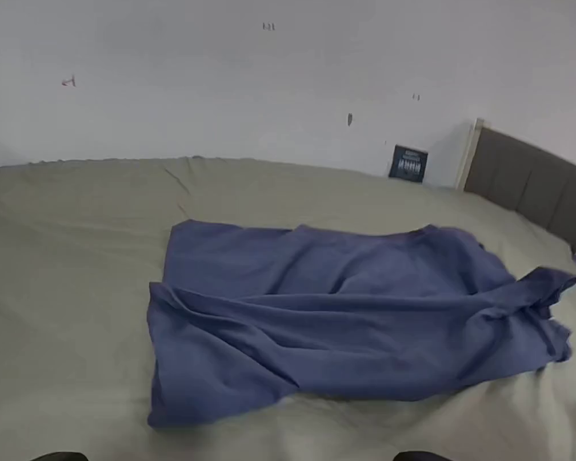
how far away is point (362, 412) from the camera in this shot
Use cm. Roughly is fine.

24 cm.

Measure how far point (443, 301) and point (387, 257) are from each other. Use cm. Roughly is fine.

13 cm.

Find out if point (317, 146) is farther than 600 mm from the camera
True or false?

True.

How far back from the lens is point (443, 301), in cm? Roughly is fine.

38 cm.

